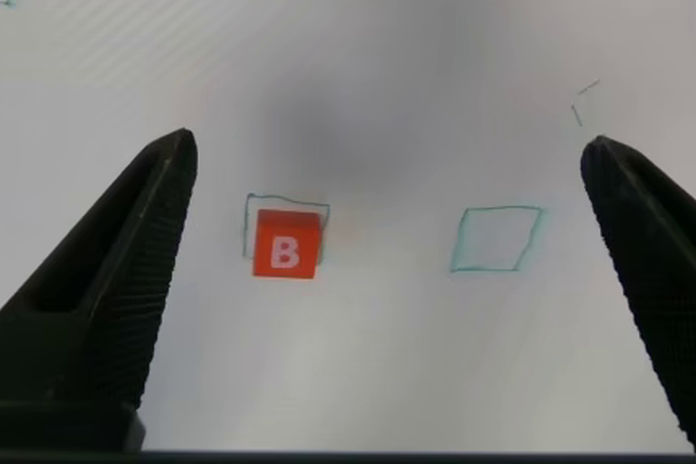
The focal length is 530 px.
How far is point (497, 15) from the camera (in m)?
0.225
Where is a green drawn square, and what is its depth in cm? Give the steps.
Location: (500, 229)
Opposite edges: (458, 239), (536, 239)
Span in the image = 536 - 458 = 78 px
Actual span ~ 4.4 cm
Distance from the camera = focal length * actual span / span in the image = 530 * 4.4 / 78 = 29.9 cm
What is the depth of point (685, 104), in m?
0.257
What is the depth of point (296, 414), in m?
0.317
